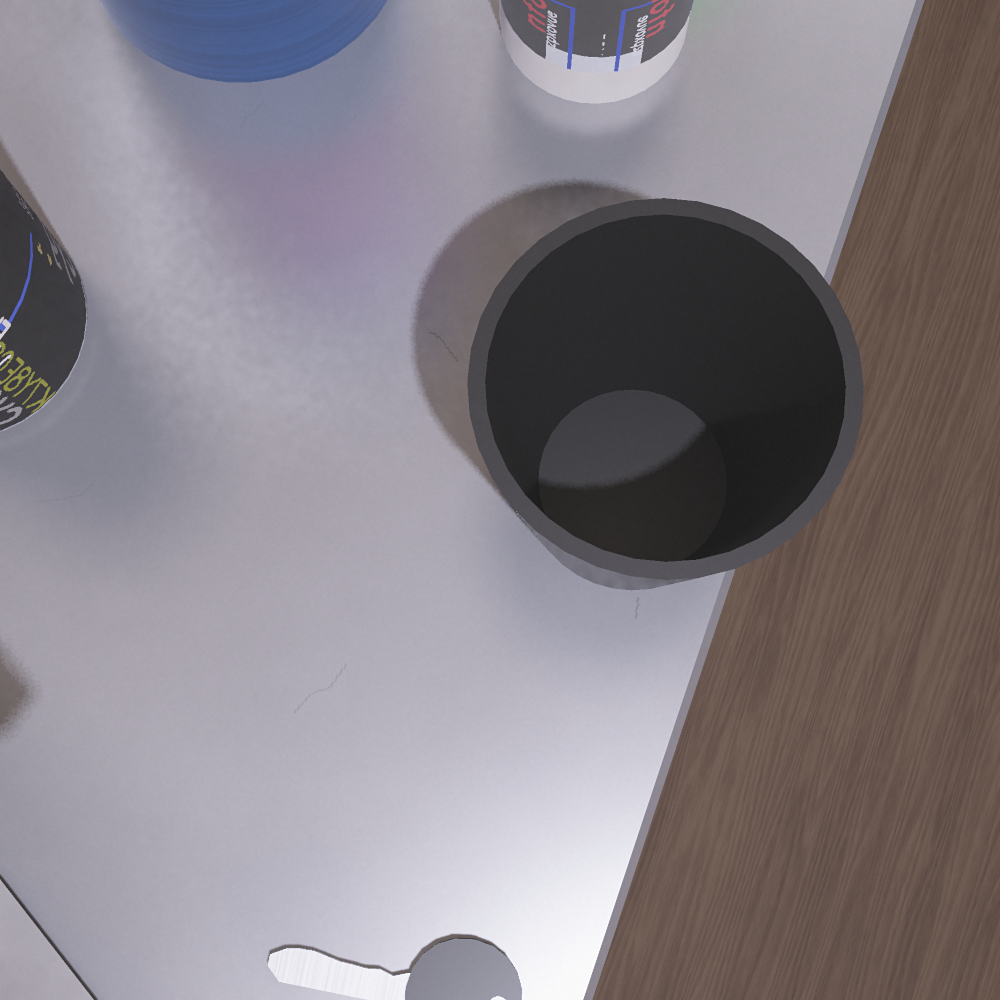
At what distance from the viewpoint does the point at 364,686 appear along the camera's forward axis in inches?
12.98

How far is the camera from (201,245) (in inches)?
13.79

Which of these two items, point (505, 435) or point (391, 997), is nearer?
point (505, 435)

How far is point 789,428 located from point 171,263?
0.482 ft

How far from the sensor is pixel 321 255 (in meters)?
0.35

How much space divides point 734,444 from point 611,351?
0.03 m

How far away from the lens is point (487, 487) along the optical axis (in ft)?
1.11

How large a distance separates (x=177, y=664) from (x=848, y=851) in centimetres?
75.7

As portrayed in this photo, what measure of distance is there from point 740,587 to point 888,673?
0.11 m

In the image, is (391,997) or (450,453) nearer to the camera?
(391,997)

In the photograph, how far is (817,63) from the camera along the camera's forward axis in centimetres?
35.8

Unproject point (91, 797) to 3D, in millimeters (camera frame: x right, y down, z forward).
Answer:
(-86, 63, 326)

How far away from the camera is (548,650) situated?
0.33 m

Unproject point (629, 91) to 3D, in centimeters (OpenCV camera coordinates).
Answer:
(3.0, -9.3, 35.4)

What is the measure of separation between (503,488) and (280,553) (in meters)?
0.09

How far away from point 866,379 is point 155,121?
2.569 ft

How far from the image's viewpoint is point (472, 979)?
0.31 m

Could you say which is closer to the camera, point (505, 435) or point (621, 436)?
point (505, 435)

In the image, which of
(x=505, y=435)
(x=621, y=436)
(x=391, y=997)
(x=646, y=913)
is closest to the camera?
(x=505, y=435)

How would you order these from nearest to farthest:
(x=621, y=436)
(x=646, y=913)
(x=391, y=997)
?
(x=391, y=997)
(x=621, y=436)
(x=646, y=913)

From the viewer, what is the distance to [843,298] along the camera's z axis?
1.08 meters

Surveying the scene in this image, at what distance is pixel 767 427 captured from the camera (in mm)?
304

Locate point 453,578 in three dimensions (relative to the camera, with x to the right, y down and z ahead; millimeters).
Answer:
(-10, 17, 334)
